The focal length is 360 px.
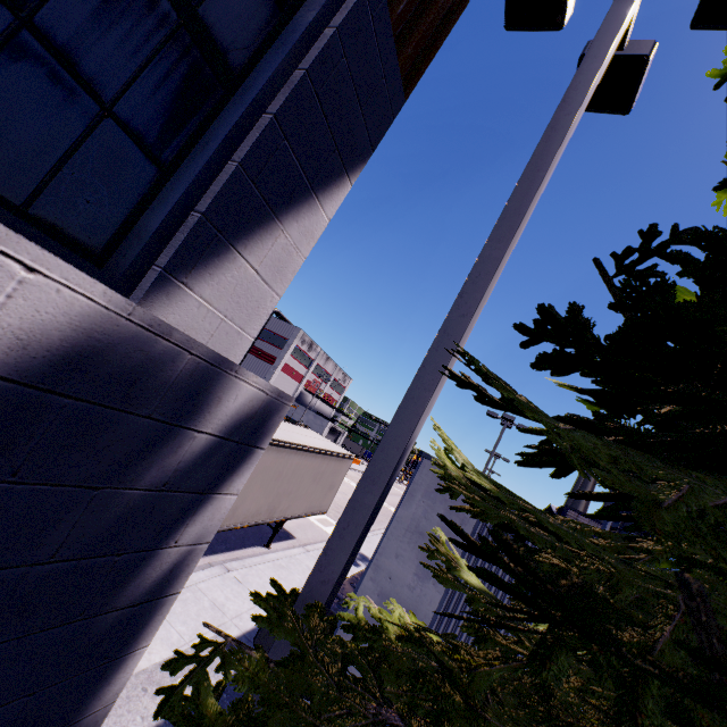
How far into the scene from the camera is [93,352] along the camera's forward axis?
2.69 ft

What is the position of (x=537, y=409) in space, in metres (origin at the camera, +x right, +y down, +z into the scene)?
(0.62, 0.16, 1.28)

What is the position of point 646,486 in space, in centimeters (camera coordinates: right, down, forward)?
(85, 37, 109)

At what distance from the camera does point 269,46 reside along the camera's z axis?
124 cm

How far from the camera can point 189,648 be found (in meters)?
6.81

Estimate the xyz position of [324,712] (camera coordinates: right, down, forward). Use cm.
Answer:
(-16, 140, 146)

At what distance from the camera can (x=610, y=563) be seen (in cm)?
164

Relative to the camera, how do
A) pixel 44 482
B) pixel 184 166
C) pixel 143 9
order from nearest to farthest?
pixel 44 482 < pixel 143 9 < pixel 184 166

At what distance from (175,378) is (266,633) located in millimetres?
8726

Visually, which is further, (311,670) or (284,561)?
(284,561)

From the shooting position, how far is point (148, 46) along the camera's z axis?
37.9 inches

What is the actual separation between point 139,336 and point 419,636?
2.29 metres

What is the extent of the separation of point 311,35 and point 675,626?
2.39 meters

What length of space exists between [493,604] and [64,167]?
184 centimetres

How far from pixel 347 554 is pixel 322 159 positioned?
7.18 ft

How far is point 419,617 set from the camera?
4.29 m

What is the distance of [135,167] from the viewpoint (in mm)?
1046

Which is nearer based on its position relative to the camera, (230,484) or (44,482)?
(44,482)

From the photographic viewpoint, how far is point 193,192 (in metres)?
1.12

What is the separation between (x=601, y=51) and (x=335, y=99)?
10.7 feet

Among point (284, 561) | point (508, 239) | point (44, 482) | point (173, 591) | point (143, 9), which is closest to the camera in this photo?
point (44, 482)

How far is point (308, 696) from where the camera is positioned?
1.51 m

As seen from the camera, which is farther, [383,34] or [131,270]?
[383,34]
